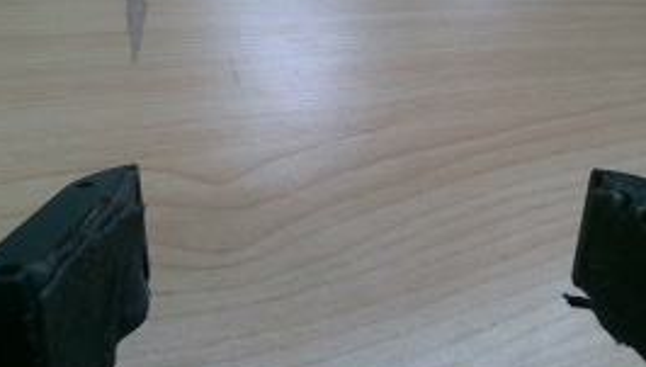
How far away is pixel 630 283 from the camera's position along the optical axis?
0.278 ft

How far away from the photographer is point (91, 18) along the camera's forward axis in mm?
205

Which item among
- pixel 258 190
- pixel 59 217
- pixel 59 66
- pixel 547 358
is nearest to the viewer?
pixel 59 217

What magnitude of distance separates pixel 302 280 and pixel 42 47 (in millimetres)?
133

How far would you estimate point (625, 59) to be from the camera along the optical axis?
0.229 m

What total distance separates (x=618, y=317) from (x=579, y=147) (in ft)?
0.364

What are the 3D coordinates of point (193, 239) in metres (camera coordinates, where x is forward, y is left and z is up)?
(0.140, 0.035, -0.015)

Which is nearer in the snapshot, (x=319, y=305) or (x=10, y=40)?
(x=319, y=305)

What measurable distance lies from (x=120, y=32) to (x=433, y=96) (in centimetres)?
12.1

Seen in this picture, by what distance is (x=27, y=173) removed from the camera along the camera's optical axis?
14.8 centimetres

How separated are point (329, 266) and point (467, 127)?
0.079 m

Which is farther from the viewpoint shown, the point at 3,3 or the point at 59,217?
the point at 3,3

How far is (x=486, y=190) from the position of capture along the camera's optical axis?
0.544 ft

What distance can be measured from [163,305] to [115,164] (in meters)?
0.051

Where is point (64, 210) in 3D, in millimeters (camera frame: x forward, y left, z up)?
(77, 38, -4)

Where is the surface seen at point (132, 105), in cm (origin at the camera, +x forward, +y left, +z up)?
(17.3, 6.3, 2.6)

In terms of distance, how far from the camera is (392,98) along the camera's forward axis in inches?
7.56

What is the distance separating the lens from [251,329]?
125 mm

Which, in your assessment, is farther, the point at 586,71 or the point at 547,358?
the point at 586,71

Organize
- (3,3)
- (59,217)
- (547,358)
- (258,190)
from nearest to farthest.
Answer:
(59,217) → (547,358) → (258,190) → (3,3)

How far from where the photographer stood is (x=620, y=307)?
0.288 ft

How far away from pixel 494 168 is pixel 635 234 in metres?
0.091

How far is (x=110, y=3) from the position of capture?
21.2cm
